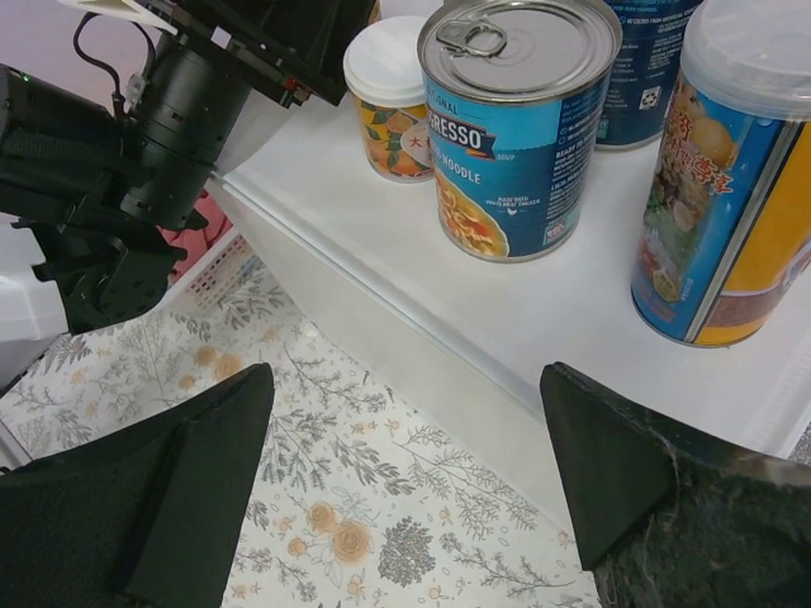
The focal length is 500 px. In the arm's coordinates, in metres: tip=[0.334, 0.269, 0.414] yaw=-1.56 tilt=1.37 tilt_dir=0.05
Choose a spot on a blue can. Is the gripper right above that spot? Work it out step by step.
Blue can: at (654, 24)
Where the gripper would land: (479, 517)
Offset right in the picture ≈ 0.111 m
Offset up in the picture ≈ 0.167 m
Picture right, in the arm's axes = (cos(yaw), sin(yaw)) = (cos(-1.56), sin(-1.56)) = (0.011, -1.000)
Picture up, in the arm's axes = (-sin(yaw), cos(yaw)) = (1.000, 0.011)
Move = offset right · picture right + offset up · picture up = 0.111 · (0.011, -1.000) + 0.167 · (1.000, 0.011) = (0.168, -0.109) m
Goal = tip + move = (0.334, 0.269) + (0.168, -0.109) = (0.502, 0.160) m
Length of the move = √(0.168² + (-0.109)²) = 0.200 m
Lined up (within 0.02 m)? 0.200 ≥ 0.02, so no
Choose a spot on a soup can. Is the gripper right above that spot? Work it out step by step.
Soup can: at (516, 70)
Where the gripper would land: (479, 517)
Offset right in the picture ≈ 0.044 m
Offset up in the picture ≈ 0.126 m
Picture right, in the arm's axes = (cos(yaw), sin(yaw)) = (cos(-1.56), sin(-1.56)) = (0.011, -1.000)
Picture up, in the arm's axes = (-sin(yaw), cos(yaw)) = (1.000, 0.011)
Move = offset right · picture right + offset up · picture up = 0.044 · (0.011, -1.000) + 0.126 · (1.000, 0.011) = (0.126, -0.043) m
Goal = tip + move = (0.334, 0.269) + (0.126, -0.043) = (0.460, 0.226) m
Length of the move = √(0.126² + (-0.043)²) = 0.133 m
Lined up (within 0.02 m)? 0.133 ≥ 0.02, so no
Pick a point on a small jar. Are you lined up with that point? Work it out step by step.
Small jar: at (382, 63)
Where the gripper would land: (479, 517)
Offset right in the picture ≈ -0.021 m
Offset up in the picture ≈ 0.192 m
Picture right, in the arm's axes = (cos(yaw), sin(yaw)) = (cos(-1.56), sin(-1.56)) = (0.011, -1.000)
Picture up, in the arm's axes = (-sin(yaw), cos(yaw)) = (1.000, 0.011)
Move = offset right · picture right + offset up · picture up = -0.021 · (0.011, -1.000) + 0.192 · (1.000, 0.011) = (0.192, 0.023) m
Goal = tip + move = (0.334, 0.269) + (0.192, 0.023) = (0.526, 0.292) m
Length of the move = √(0.192² + 0.023²) = 0.193 m
Lined up (within 0.02 m)? 0.193 ≥ 0.02, so no
